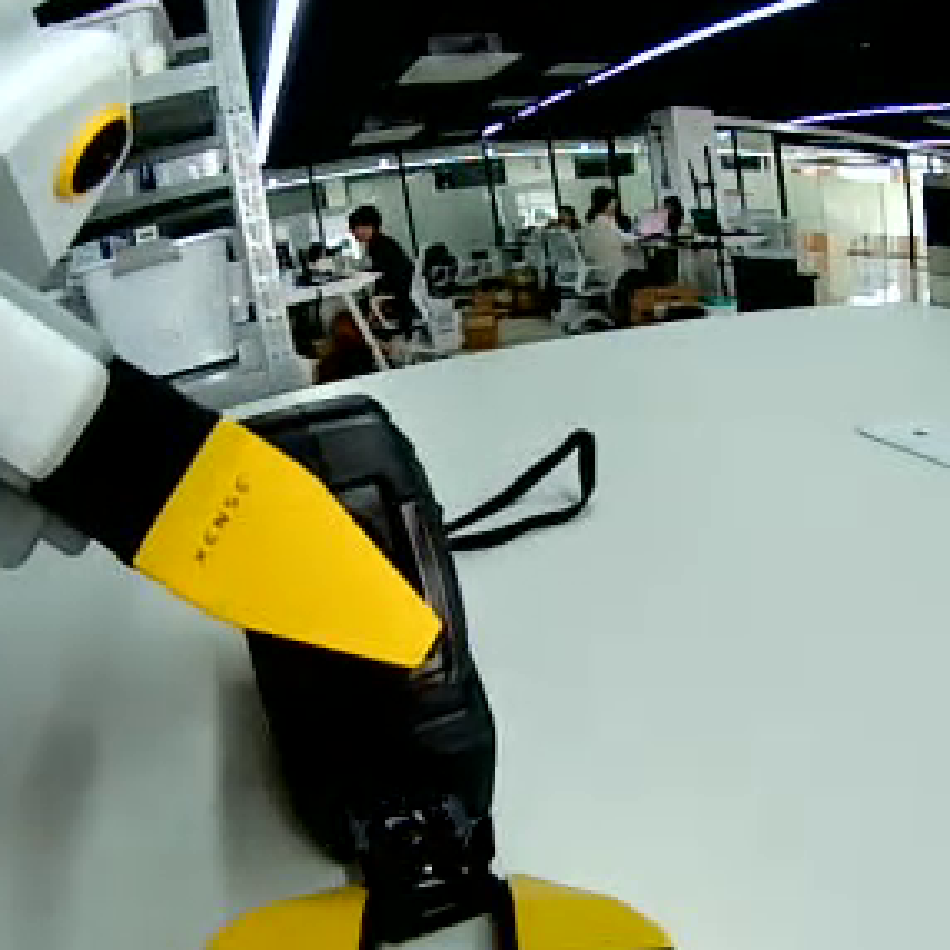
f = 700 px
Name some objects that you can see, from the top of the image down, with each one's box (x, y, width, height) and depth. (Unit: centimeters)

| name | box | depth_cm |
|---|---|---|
| office chair | [545, 229, 70, 103] | 456.2 |
| white plastic bin | [73, 233, 163, 142] | 114.4 |

